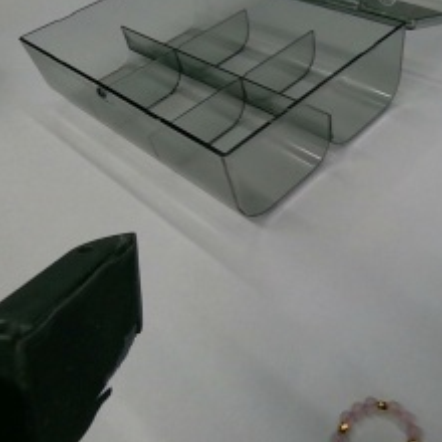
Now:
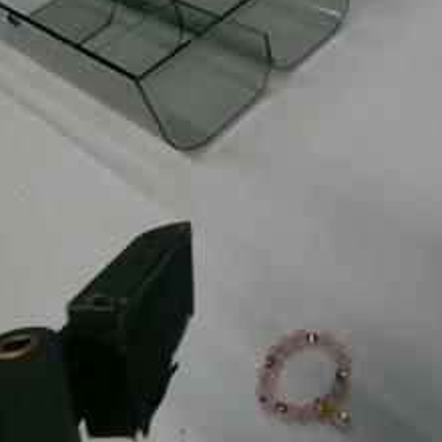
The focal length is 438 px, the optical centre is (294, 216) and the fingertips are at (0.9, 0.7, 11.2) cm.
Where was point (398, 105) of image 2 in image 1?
out of view
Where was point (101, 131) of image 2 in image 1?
[168, 194]
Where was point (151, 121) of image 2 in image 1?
[227, 191]
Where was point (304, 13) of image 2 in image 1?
[361, 94]
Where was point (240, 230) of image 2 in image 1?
[305, 295]
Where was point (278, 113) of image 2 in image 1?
[335, 184]
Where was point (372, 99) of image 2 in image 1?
[423, 175]
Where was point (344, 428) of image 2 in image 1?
out of view
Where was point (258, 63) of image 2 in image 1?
[319, 138]
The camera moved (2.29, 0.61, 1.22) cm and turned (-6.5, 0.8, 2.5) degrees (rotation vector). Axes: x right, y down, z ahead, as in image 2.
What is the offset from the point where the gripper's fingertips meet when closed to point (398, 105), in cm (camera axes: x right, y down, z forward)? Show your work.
In image 1: out of view, so can't triangulate
Depth ≈ 18.8 cm
Right of the camera = (x - centre x) · depth / focal length = (398 - 294) · 18.8 / 438 = 4.5 cm
Down from the camera = (y - centre y) · depth / focal length = (105 - 216) · 18.8 / 438 = -4.8 cm
Offset = (right, down, depth) - fingertips = (4.5, -4.8, 18.8) - (0.9, 0.7, 11.2) = (3.6, -5.5, 7.6) cm
Between the fingers? no
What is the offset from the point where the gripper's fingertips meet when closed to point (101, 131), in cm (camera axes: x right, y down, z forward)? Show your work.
In image 1: (168, 194)
Lens distortion: small
Corrected for the turn = (168, 194) rotated by (6.5, -0.8, -2.5) degrees = (158, 149)
Disparity in x = 158 - 101 = 57 px
Pixels from centre = 158 - 294 = -136 px
Depth = (focal length · move right - pixels from centre · move ahead) / disparity = (438 · 2.29 - (-136) · 1.22) / 57 = (1003.02 - (-165.92)) / 57 = 1168.94 / 57 = 20.5 cm
Right of the camera = (x - centre x) · depth / focal length = (101 - 294) · 20.5 / 438 = -9.0 cm
Down from the camera = (y - centre y) · depth / focal length = (131 - 216) · 20.5 / 438 = -4.0 cm
Offset = (right, down, depth) - fingertips = (-9.0, -4.0, 20.5) - (0.9, 0.7, 11.2) = (-9.9, -4.7, 9.3) cm
Between the fingers? no
